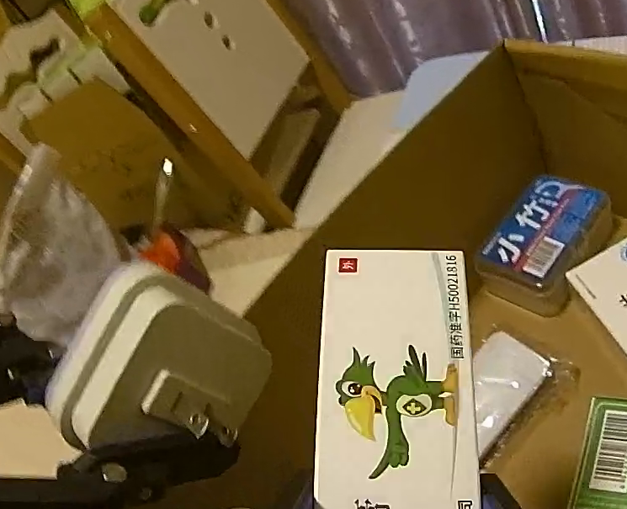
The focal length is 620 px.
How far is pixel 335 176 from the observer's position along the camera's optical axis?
112.7 cm

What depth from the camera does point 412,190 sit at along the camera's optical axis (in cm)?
32.4

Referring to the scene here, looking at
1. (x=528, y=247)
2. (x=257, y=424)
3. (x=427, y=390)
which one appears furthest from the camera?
(x=528, y=247)

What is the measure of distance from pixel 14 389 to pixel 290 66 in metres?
1.06

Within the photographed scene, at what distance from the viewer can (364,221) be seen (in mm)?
309

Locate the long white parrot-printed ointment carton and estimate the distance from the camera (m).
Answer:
(395,394), 0.125 m

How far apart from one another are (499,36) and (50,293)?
115.8 cm

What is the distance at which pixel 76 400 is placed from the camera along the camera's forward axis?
171 mm

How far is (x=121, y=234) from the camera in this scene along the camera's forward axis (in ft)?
3.64

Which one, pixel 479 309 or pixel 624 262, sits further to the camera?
pixel 479 309

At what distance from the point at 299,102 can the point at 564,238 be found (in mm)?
1010

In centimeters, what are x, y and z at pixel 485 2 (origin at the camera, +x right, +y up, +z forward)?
(38.9, 61.4, 138.9)

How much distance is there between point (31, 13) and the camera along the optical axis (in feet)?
4.84

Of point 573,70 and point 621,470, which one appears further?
point 573,70

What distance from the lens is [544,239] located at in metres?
0.35

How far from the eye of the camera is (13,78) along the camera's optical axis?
3.861ft

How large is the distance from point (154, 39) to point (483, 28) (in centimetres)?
86.6

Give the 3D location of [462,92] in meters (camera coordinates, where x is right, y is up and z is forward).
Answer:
(0.077, 0.089, 0.325)
